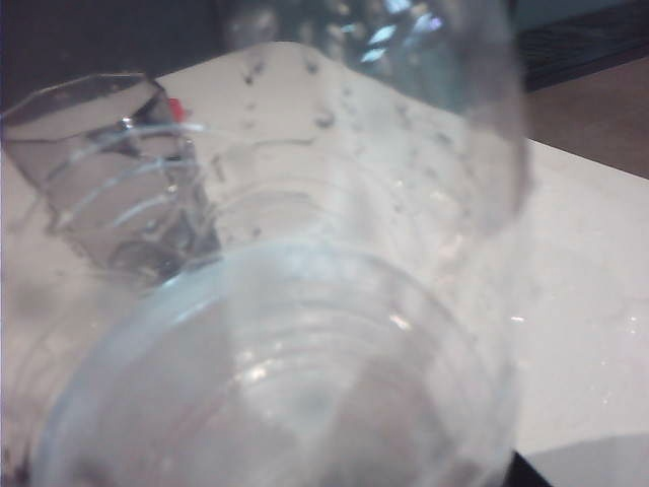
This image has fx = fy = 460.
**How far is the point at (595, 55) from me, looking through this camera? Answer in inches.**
74.3 inches

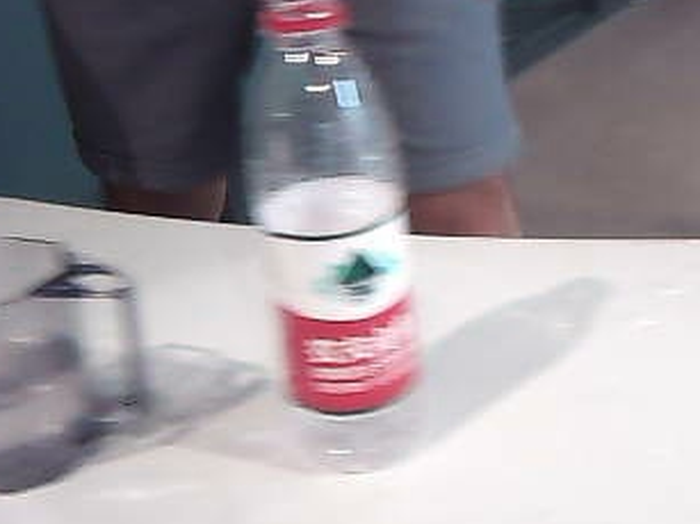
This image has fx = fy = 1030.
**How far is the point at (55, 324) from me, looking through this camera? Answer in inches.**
19.1 inches

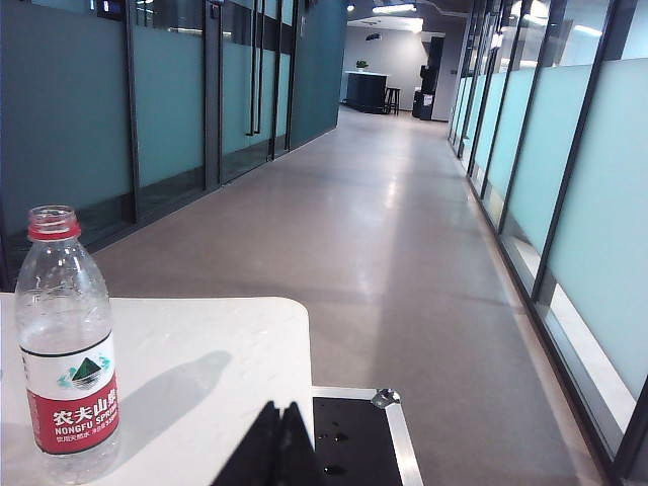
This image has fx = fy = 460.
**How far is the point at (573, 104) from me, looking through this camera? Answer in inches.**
81.1 inches

